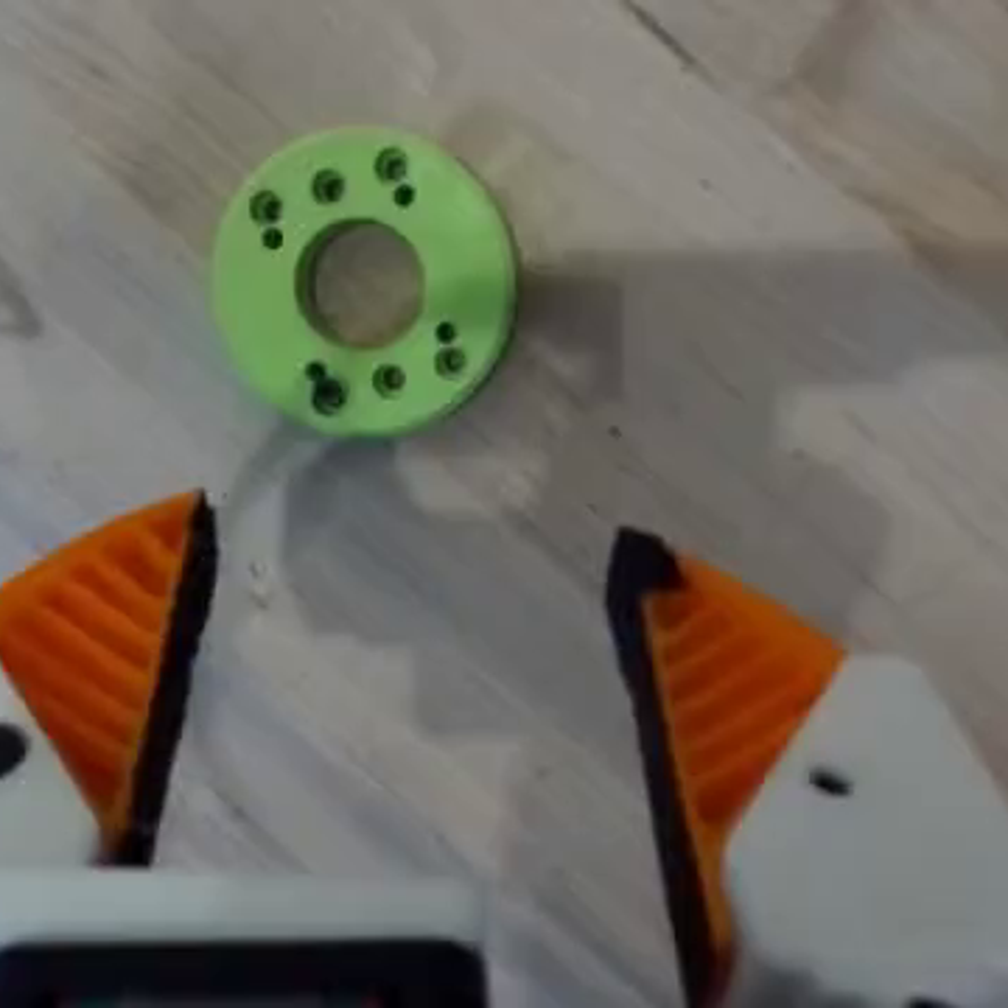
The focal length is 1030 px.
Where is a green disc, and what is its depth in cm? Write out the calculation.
Pixel: (357, 177)
Edges: (364, 130), (364, 435)
Size in the image = 435 - 130 = 305 px
True size ~ 8.5 cm
Depth = focal length * true size / size in the image = 1030 * 8.5 / 305 = 28.7 cm
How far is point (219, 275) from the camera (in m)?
0.298
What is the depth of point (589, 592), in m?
0.319
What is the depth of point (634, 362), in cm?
30.5
